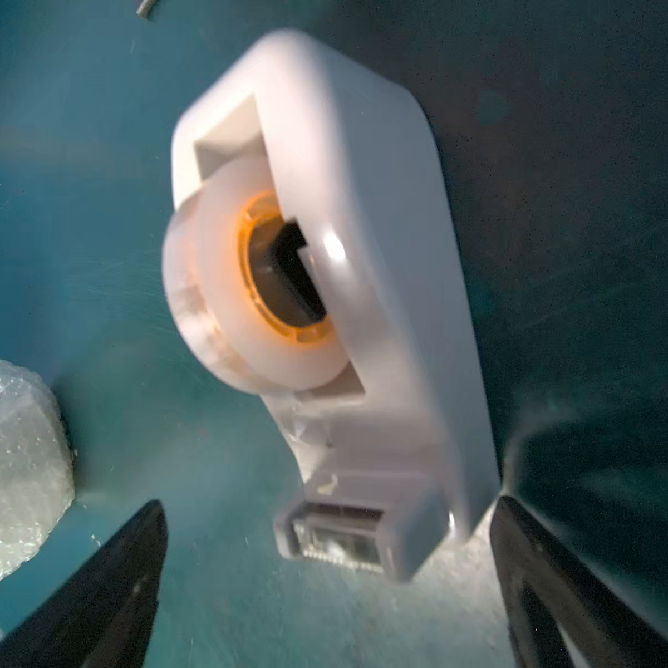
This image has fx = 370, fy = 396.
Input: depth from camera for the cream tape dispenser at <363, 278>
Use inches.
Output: About 2.8 in from the camera.
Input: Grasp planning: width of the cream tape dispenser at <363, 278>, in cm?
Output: That'd be about 7.1 cm.
